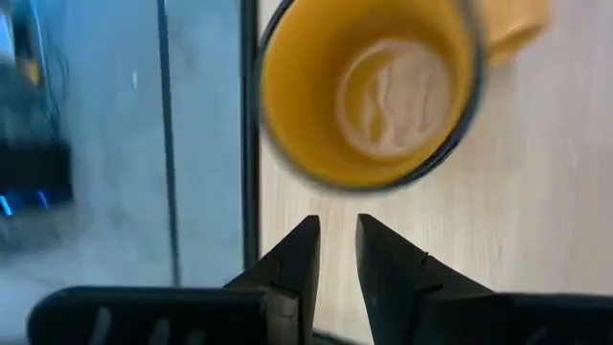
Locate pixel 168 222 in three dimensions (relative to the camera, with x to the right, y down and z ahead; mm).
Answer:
(-824, 276, 1801)

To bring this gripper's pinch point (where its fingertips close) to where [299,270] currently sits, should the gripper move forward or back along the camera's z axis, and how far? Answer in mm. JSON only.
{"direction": "back", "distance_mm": 43}

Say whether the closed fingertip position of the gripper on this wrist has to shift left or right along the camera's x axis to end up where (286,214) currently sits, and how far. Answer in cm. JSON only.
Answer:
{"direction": "left", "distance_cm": 4.4}

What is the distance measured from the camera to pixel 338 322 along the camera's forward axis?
1.459 ft

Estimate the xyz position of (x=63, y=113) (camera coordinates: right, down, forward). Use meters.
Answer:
(-1.687, -0.425, 2.104)

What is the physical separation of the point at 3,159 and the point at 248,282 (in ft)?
8.573

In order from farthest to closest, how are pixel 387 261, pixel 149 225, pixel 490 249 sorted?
1. pixel 149 225
2. pixel 490 249
3. pixel 387 261

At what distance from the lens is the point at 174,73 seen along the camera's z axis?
1640 millimetres

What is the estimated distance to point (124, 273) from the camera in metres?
2.052

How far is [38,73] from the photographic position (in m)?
1.739

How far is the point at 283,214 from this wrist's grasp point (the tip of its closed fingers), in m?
0.363

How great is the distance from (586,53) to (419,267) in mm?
356

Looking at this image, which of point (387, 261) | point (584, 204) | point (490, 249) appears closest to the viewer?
point (387, 261)

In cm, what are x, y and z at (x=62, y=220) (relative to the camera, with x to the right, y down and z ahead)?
(-189.7, 34.9, 235.7)

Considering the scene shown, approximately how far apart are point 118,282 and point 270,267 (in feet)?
8.204

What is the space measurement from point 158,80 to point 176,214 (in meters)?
0.759

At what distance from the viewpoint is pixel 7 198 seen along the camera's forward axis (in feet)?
6.421

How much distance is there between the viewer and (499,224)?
0.339 metres

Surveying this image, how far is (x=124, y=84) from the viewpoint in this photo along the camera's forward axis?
186.1 centimetres

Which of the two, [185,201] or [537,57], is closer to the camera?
[537,57]

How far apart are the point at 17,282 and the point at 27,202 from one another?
4.144ft

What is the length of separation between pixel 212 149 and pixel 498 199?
4.657 feet

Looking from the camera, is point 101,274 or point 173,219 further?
point 101,274

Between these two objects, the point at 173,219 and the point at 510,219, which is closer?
the point at 510,219

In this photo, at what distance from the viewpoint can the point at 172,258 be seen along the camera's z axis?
1806 millimetres

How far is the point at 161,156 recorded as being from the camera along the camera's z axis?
1773 mm

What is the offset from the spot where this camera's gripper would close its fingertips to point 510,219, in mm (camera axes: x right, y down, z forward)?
(208, 29, 225)
